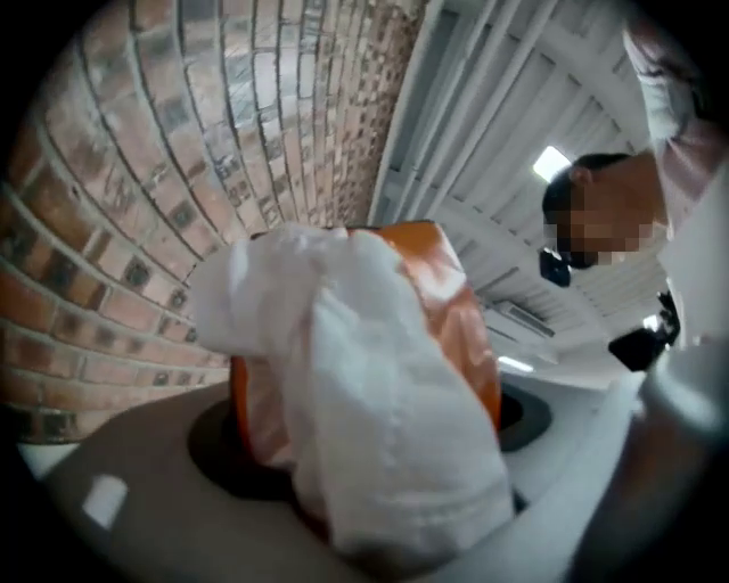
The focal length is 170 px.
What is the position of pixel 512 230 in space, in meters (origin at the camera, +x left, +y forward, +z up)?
(-1.560, 1.499, 0.649)

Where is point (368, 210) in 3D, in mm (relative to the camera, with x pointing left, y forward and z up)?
(7, 1394, 688)

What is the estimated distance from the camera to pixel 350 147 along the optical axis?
586 millimetres

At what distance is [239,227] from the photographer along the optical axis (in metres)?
0.329

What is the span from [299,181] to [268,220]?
15.3cm

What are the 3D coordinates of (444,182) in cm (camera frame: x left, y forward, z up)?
(-57.7, 112.4, 82.1)

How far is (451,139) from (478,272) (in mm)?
1890

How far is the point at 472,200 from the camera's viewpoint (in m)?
1.480

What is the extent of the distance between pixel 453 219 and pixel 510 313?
2022 millimetres

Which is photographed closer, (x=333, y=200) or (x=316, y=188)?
(x=316, y=188)

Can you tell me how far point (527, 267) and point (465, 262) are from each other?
0.863 metres

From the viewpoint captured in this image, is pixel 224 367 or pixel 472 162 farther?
pixel 472 162

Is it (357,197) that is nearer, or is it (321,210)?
(321,210)

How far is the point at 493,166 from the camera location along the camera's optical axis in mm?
1122

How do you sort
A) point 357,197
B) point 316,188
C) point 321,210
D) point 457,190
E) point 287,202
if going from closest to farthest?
point 287,202 < point 316,188 < point 321,210 < point 357,197 < point 457,190

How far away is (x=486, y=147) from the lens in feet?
3.341

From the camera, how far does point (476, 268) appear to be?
7.154 ft

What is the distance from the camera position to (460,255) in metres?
2.140

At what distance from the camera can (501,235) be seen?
1.404 meters

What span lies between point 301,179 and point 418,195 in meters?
1.098

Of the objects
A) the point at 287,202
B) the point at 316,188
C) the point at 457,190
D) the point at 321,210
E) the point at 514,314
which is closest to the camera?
the point at 287,202

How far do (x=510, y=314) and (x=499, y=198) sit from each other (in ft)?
6.349

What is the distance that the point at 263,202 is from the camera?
361mm
